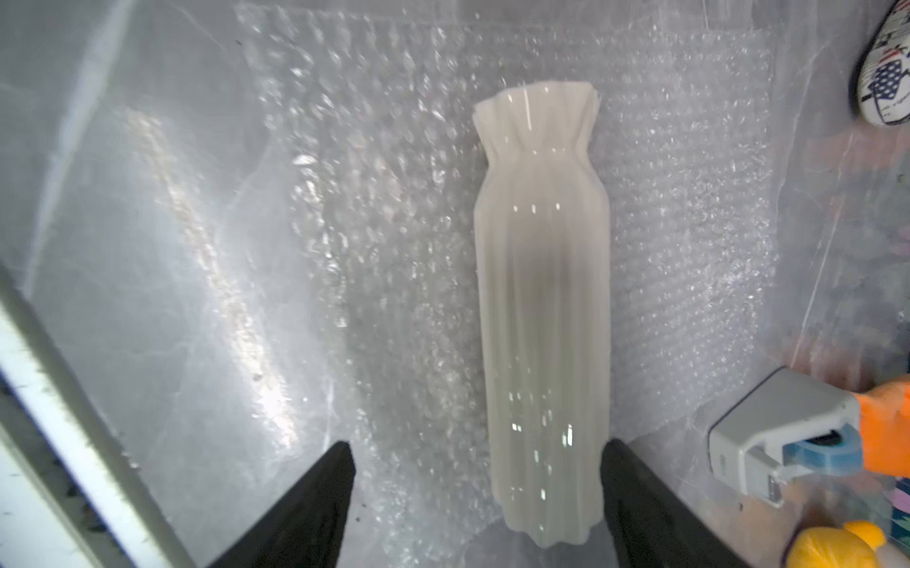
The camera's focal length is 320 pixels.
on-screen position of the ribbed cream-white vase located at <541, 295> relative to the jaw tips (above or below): above
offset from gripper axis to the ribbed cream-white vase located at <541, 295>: 0.03 meters right / 0.02 meters up
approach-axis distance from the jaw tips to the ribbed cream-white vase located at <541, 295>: 0.06 meters
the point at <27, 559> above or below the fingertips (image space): below
